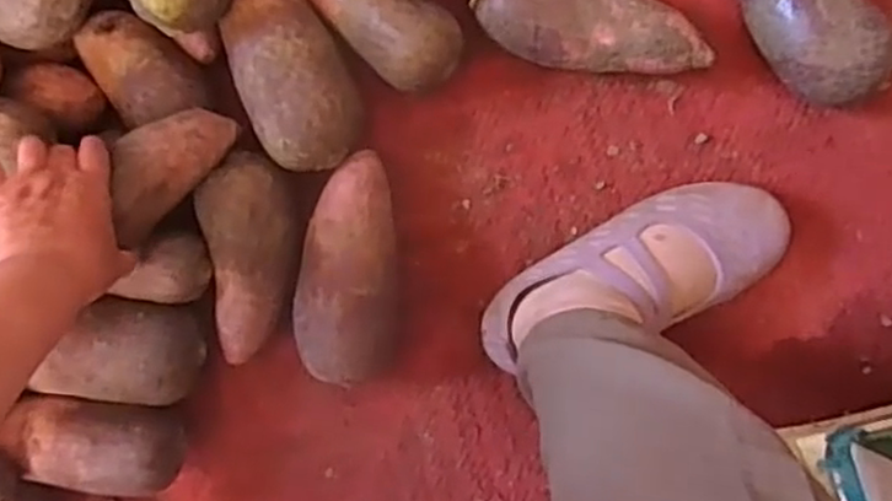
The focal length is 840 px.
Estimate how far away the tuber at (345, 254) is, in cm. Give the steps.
Edge pixels: (353, 154), (351, 387)
True size: about 18.3 cm
Apparent size = sqrt((353 - 351)^2 + (387 - 154)^2) = 233 px
Distance from the camera = focal length * true size / apparent size = 840 * 18.3 / 233 = 66.0 cm
